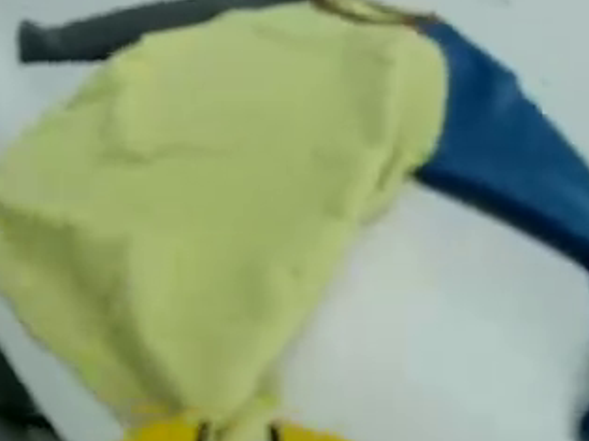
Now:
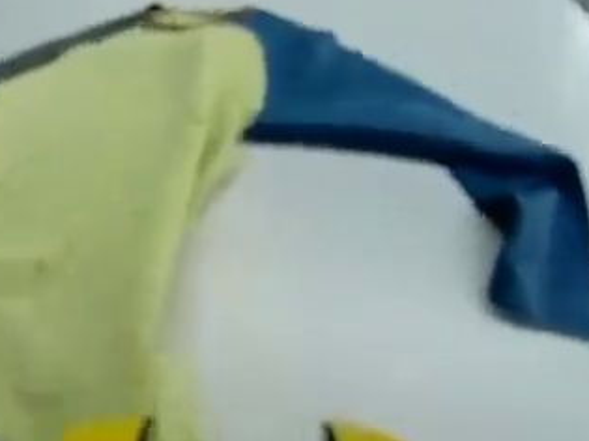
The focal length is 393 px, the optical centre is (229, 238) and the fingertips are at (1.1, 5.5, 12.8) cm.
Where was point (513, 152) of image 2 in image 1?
out of view
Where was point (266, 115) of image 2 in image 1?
[437, 156]
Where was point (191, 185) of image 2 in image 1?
[353, 214]
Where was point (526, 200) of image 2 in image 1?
out of view
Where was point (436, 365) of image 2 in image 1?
out of view
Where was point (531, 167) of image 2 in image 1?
out of view
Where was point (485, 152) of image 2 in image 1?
out of view
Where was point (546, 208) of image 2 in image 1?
out of view
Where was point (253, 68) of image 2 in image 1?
[435, 95]
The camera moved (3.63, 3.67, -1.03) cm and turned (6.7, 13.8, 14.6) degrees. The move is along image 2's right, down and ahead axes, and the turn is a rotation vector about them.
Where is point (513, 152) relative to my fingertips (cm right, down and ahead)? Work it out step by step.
In image 1: out of view, so can't triangulate
Estimated depth: about 19.8 cm
Right of the camera: about 18.1 cm
Down from the camera: about -5.5 cm
Offset = (right, down, depth) - fingertips = (18.1, -5.5, 19.8) - (1.1, 5.5, 12.8) = (17.0, -11.0, 7.0) cm
Between the fingers? no
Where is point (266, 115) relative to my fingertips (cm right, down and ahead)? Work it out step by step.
In image 1: (437, 156)
Lens distortion: too large to triangulate
Estimated depth: about 25.3 cm
Right of the camera: about 2.5 cm
Down from the camera: about -8.3 cm
Offset = (right, down, depth) - fingertips = (2.5, -8.3, 25.3) - (1.1, 5.5, 12.8) = (1.4, -13.8, 12.5) cm
Between the fingers? no
